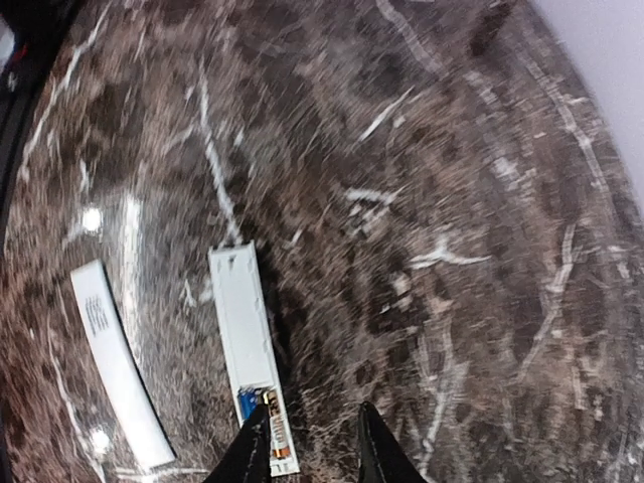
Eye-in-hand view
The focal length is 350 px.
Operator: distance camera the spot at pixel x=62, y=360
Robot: 19.8 cm
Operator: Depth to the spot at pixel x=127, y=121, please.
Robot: 25.9 cm
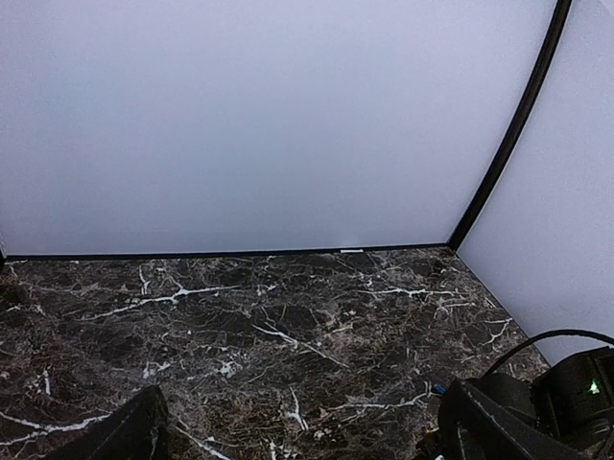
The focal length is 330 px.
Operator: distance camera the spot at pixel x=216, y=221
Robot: 62.1 cm
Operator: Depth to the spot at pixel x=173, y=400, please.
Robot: 37.5 cm
